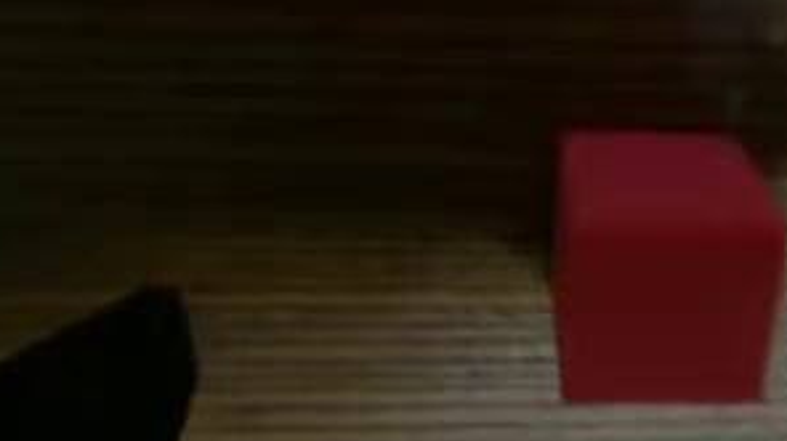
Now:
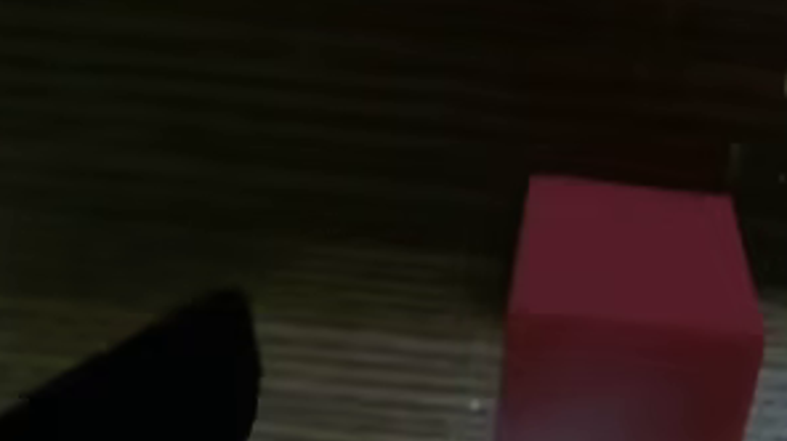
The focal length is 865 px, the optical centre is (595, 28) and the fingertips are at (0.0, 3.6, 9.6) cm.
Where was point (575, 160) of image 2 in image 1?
[587, 115]
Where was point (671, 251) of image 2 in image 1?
[694, 175]
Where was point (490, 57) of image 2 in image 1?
[515, 27]
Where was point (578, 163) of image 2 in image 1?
[590, 117]
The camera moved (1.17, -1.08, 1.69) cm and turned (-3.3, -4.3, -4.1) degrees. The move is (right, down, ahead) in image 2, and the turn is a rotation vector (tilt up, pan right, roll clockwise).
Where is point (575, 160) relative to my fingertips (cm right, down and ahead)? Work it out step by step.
Same point in image 1: (587, 115)
Lens distortion: small
Corrected for the turn = (587, 115) rotated by (3.3, 4.3, 4.1) degrees = (647, 67)
Disparity in y = 67 - 160 = -93 px
Pixels from centre = 67 - 28 = 39 px
Depth = (focal length * move down - pixels from centre * move ahead) / disparity = (865 * (-1.08) - 39 * 1.69) / (-93) = (-934.2 - 65.91) / (-93) = -1000.11 / (-93) = 10.8 cm
Right of the camera = (x - centre x) * depth / focal length = (575 - 595) * 10.8 / 865 = -0.2 cm
Down from the camera = (y - centre y) * depth / focal length = (160 - 28) * 10.8 / 865 = 1.6 cm
Offset = (right, down, depth) - fingertips = (-0.2, 1.6, 10.8) - (0.0, 3.6, 9.6) = (-0.2, -2.0, 1.2) cm
Between the fingers? no
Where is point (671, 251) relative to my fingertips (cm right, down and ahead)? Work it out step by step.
Same point in image 1: (694, 175)
Lens distortion: small
Corrected for the turn = (694, 175) rotated by (3.3, 4.3, 4.1) degrees = (750, 135)
Disparity in y = 135 - 251 = -116 px
Pixels from centre = 135 - 28 = 107 px
Depth = (focal length * move down - pixels from centre * move ahead) / disparity = (865 * (-1.08) - 107 * 1.69) / (-116) = (-934.2 - 180.83) / (-116) = -1115.03 / (-116) = 9.6 cm
Right of the camera = (x - centre x) * depth / focal length = (671 - 595) * 9.6 / 865 = 0.8 cm
Down from the camera = (y - centre y) * depth / focal length = (251 - 28) * 9.6 / 865 = 2.5 cm
Offset = (right, down, depth) - fingertips = (0.8, 2.5, 9.6) - (0.0, 3.6, 9.6) = (0.8, -1.1, 0.0) cm
Between the fingers? maybe
